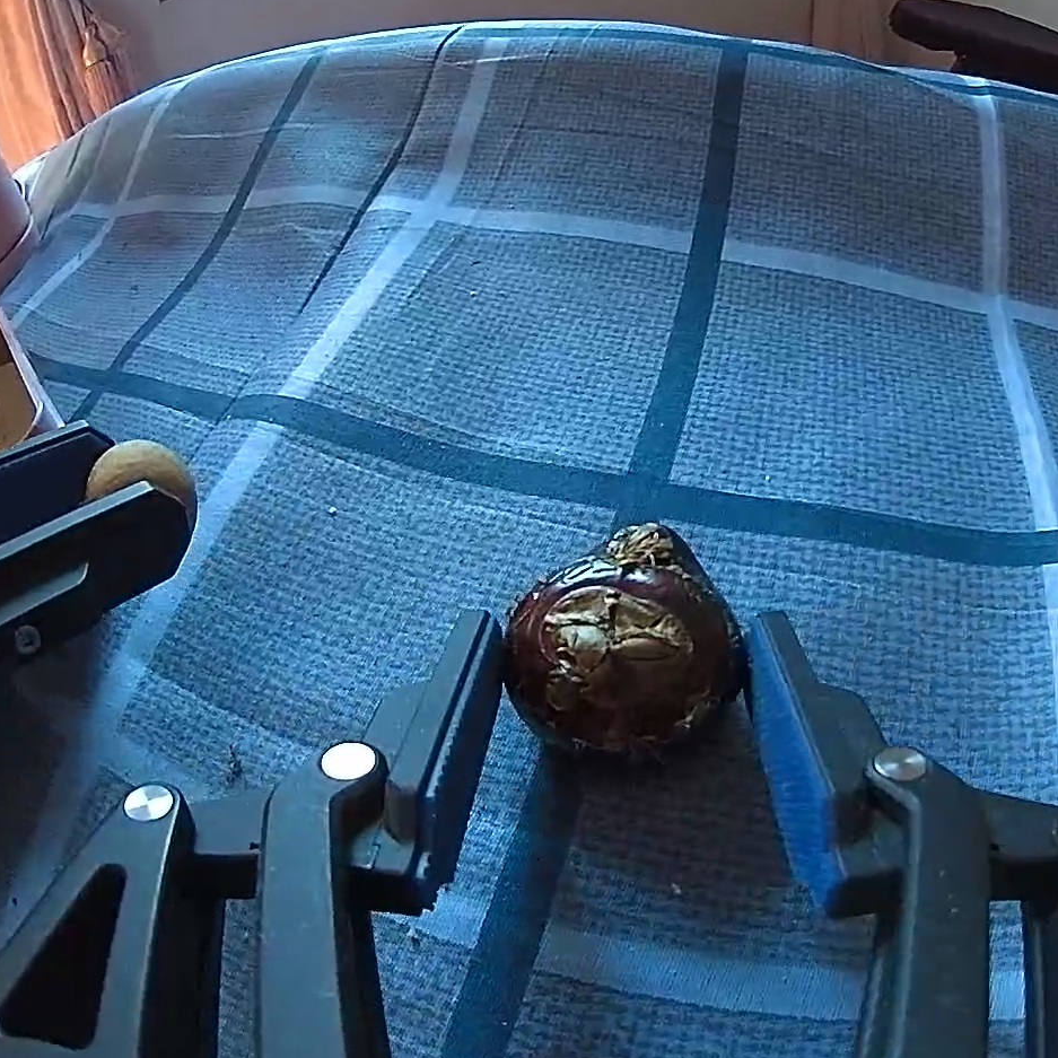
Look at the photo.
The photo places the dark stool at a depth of 131.7 cm.
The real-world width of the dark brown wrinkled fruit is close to 4.0 cm.
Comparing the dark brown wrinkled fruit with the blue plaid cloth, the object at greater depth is the blue plaid cloth.
